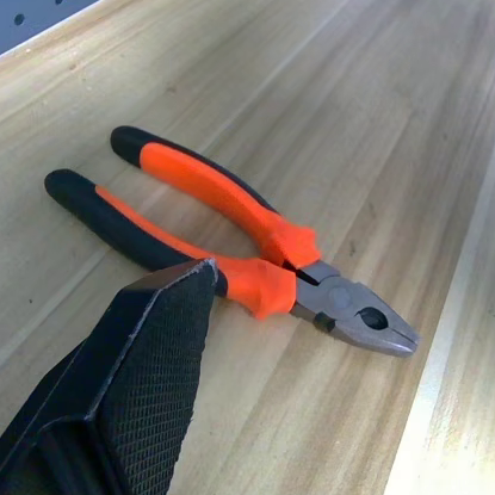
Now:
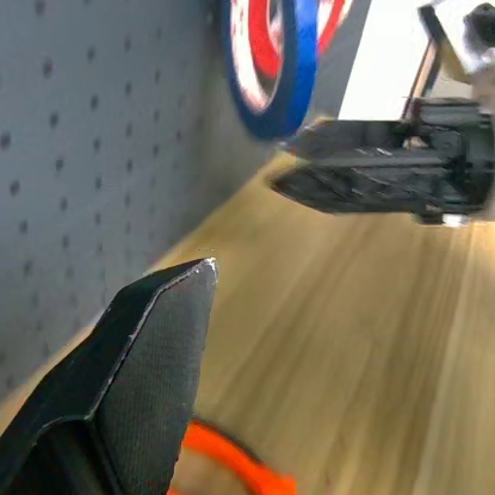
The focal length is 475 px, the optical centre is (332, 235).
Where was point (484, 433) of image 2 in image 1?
out of view
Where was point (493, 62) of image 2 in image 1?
out of view
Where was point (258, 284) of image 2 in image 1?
[271, 24]
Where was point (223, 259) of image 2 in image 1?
out of view
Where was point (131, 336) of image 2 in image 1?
on the gripper
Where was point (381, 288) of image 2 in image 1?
[423, 57]
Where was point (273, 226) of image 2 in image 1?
out of view
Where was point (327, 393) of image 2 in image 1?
[354, 155]
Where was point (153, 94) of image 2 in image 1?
out of view
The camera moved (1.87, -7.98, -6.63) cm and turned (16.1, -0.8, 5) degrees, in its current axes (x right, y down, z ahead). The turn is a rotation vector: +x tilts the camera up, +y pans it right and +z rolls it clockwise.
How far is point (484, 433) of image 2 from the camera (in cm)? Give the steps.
In image 1: out of view, so can't triangulate
Depth ≈ 33.3 cm
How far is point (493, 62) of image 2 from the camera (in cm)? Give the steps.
In image 1: out of view, so can't triangulate
Depth ≈ 22.1 cm
